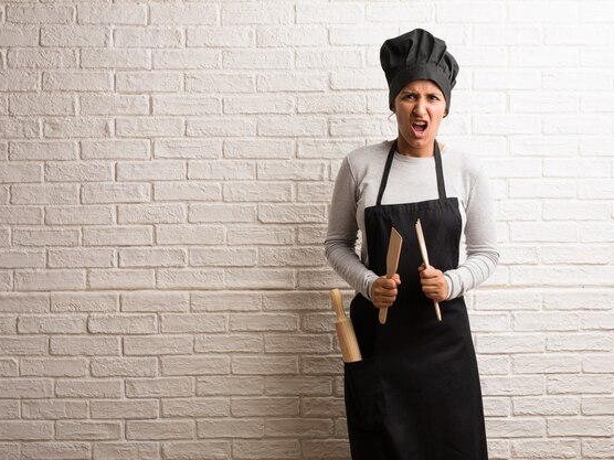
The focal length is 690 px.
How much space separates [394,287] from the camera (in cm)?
204

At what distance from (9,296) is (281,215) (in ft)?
3.56

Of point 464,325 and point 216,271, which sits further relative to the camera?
point 216,271

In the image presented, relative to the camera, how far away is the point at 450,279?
82.9 inches

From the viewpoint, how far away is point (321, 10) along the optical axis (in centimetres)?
263

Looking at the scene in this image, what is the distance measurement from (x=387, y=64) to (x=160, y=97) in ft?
3.03

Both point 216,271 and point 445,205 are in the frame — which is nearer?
point 445,205

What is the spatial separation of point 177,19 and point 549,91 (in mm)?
1445

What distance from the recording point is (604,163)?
2.63m

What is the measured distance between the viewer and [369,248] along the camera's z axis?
2240 mm

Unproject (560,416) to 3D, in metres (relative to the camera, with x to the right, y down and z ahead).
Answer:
(0.97, 0.72, 2.64)

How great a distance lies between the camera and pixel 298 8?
263cm

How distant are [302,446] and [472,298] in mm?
868

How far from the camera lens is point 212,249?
2668 millimetres

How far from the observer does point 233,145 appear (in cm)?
266

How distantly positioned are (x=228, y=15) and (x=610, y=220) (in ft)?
5.44

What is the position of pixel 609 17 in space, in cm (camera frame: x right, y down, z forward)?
(115, -81, 261)

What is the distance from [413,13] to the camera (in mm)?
2617

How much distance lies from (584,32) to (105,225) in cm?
197

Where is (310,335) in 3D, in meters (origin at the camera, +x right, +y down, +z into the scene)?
(0.02, 0.41, 2.67)

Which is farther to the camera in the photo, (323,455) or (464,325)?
(323,455)
